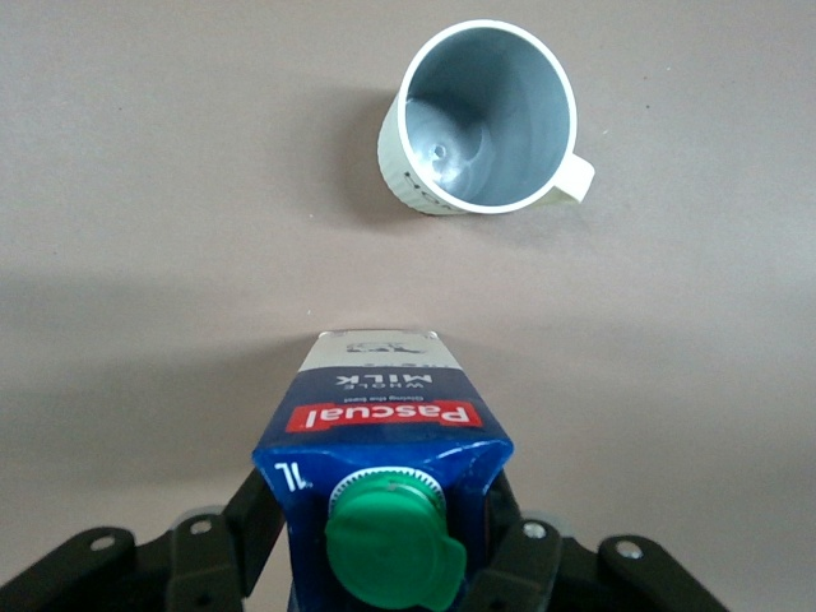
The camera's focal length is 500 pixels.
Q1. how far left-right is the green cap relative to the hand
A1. Right 0.5 cm.

